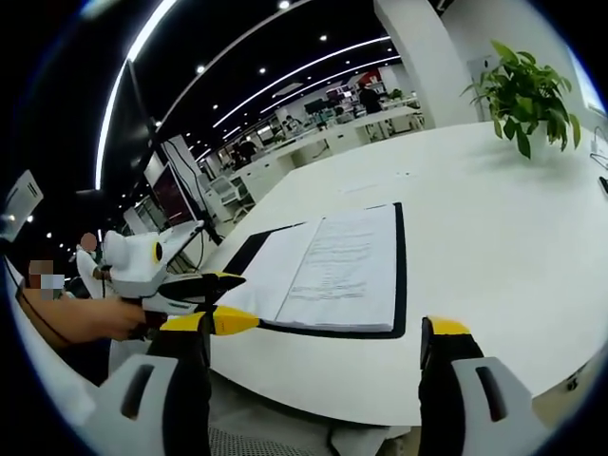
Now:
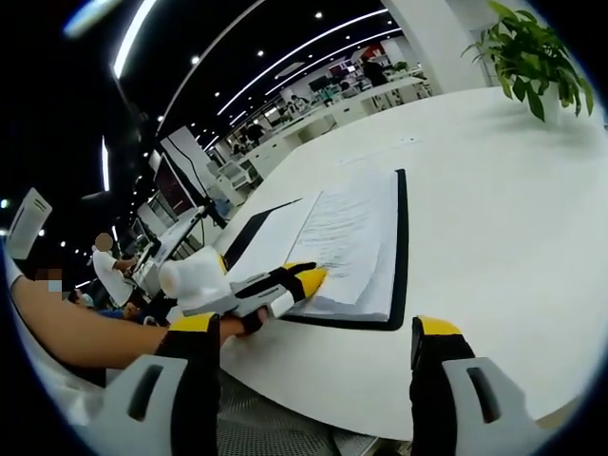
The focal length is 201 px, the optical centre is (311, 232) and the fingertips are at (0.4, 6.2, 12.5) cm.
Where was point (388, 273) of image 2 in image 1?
[389, 291]
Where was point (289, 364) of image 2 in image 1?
[297, 370]
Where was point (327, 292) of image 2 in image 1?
[332, 308]
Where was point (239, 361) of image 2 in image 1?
[244, 369]
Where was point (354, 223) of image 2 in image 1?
[357, 249]
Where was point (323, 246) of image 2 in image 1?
[328, 267]
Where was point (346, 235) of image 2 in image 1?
[350, 259]
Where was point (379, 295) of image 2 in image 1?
[382, 310]
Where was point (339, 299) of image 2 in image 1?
[344, 315]
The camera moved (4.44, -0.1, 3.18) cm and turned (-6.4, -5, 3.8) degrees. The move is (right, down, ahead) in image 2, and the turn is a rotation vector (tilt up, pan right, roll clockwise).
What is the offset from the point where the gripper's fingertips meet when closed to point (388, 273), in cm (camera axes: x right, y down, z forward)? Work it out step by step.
Match in image 1: (389, 291)
Lens distortion: too large to triangulate
Estimated depth ≈ 21.5 cm
Right of the camera ≈ 8.7 cm
Down from the camera ≈ 4.6 cm
From the fingertips = (right, down, depth) - fingertips = (8.7, 4.6, 21.5) - (0.4, 6.2, 12.5) = (8.3, -1.6, 9.0) cm
Would closing now pinch that exact spot? no
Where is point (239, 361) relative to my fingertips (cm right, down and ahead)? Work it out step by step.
Match in image 1: (244, 369)
Lens distortion: too large to triangulate
Estimated depth ≈ 23.5 cm
Right of the camera ≈ -10.5 cm
Down from the camera ≈ 18.7 cm
From the fingertips = (right, down, depth) - fingertips = (-10.5, 18.7, 23.5) - (0.4, 6.2, 12.5) = (-10.9, 12.5, 11.0) cm
Would closing now pinch that exact spot? no
